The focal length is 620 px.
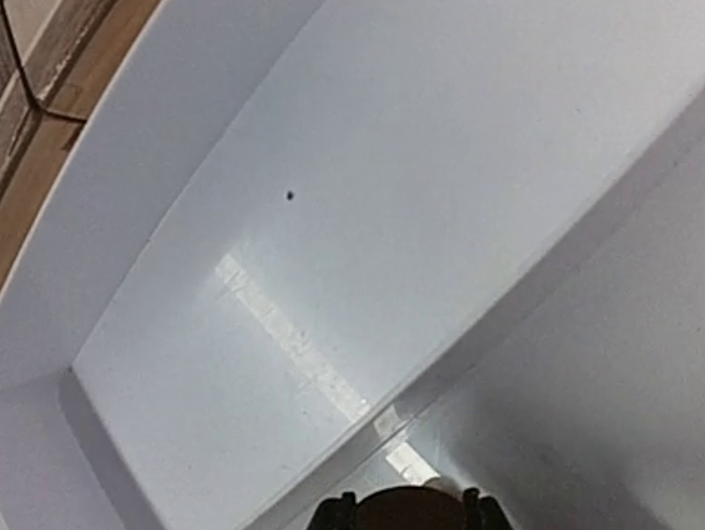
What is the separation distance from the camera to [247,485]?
0.14m

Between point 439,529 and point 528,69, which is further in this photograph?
point 528,69

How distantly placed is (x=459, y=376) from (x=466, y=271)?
2.0 cm

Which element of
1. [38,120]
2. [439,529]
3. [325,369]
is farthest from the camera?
[38,120]

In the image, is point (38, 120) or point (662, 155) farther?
point (38, 120)

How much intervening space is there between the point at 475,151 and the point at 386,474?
0.220 feet

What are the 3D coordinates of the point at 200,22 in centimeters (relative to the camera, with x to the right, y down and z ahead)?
(-3.1, -4.7, 11.2)

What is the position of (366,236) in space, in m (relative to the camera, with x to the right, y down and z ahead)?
(0.003, -0.006, 0.124)

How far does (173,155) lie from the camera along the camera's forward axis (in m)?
0.14

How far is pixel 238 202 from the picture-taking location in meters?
0.14

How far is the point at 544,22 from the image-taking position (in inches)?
4.03

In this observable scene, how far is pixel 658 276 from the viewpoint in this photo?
9.4 cm

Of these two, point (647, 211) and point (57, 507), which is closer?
point (647, 211)

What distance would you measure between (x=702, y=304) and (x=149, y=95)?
0.365ft

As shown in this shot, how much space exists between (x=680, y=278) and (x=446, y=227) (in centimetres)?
4.4

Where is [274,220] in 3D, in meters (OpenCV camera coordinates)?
(-0.017, -0.010, 0.136)

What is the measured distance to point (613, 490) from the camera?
9.9cm

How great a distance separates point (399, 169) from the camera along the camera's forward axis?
0.12 m

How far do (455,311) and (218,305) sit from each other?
0.06m

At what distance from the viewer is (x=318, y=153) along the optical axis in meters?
0.13

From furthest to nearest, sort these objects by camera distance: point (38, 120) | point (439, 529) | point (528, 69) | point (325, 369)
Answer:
point (38, 120), point (325, 369), point (528, 69), point (439, 529)

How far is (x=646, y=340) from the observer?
3.76 inches
